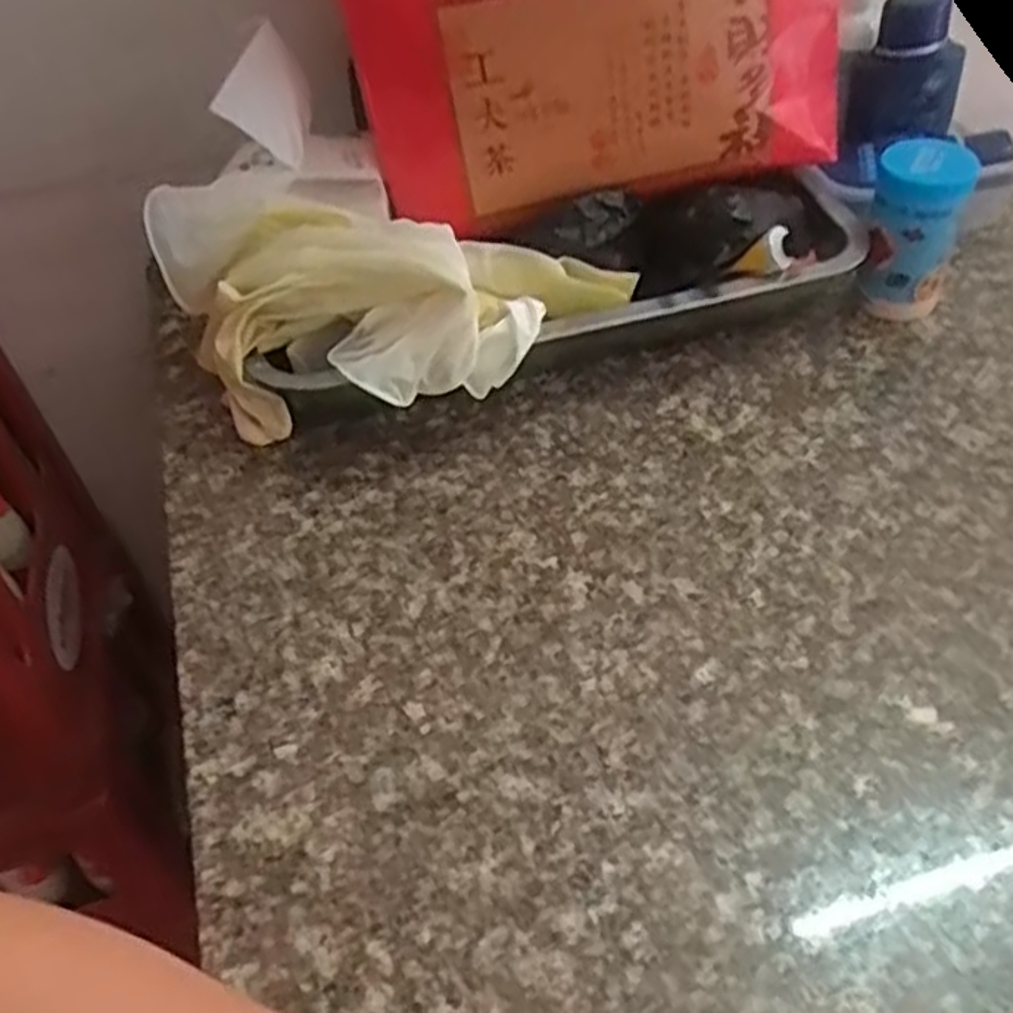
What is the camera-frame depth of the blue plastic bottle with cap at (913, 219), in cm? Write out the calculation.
Edges: (932, 137), (907, 321)
Real span across the line of sight ≈ 10.4 cm
Span in the image = √((932 - 907)² + (321 - 137)²) = 186 px
Focal length ≈ 940 px
Depth = focal length × real span / span in the image = 940 × 10.4 / 186 = 52.6 cm
